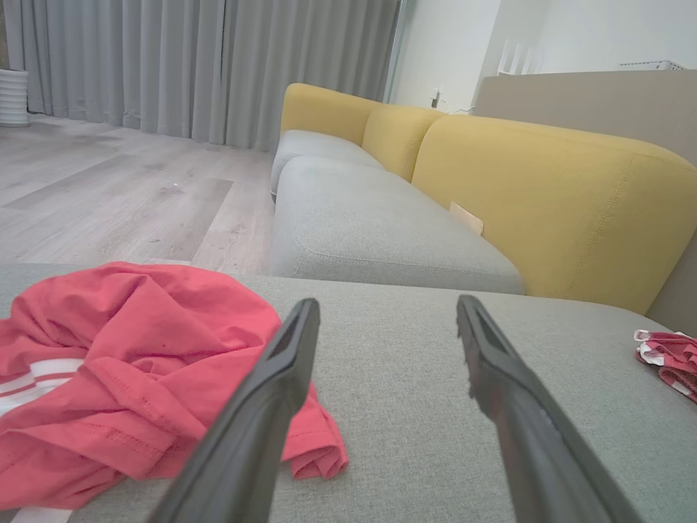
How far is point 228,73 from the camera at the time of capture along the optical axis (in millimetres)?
3347

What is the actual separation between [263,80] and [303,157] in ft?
7.46

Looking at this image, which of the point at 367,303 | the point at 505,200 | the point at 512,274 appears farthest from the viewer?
the point at 505,200

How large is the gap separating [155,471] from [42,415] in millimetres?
67

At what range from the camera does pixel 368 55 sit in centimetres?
344.4

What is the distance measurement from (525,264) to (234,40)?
3387mm

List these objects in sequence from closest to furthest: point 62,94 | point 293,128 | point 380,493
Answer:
point 380,493 → point 293,128 → point 62,94

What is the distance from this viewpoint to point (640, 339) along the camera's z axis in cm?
42.5

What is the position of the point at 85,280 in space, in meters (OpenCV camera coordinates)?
(-0.189, 0.014, 0.271)

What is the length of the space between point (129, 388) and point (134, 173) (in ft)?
7.38

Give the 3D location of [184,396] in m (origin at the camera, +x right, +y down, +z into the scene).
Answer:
(-0.100, 0.083, 0.223)

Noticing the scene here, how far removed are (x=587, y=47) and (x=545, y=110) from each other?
484 mm

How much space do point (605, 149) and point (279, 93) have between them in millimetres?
3276

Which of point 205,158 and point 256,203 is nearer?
point 256,203

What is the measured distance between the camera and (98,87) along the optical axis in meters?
3.23

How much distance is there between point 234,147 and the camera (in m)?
3.58

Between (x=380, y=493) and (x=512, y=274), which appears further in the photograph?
(x=512, y=274)

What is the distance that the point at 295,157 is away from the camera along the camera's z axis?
1607mm

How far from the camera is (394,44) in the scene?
3.37m

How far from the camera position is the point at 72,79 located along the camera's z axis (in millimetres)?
3163

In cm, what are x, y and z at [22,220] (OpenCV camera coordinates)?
(-113.6, -14.3, 132.2)

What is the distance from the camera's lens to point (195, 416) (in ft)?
0.72

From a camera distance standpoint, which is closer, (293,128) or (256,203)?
(256,203)
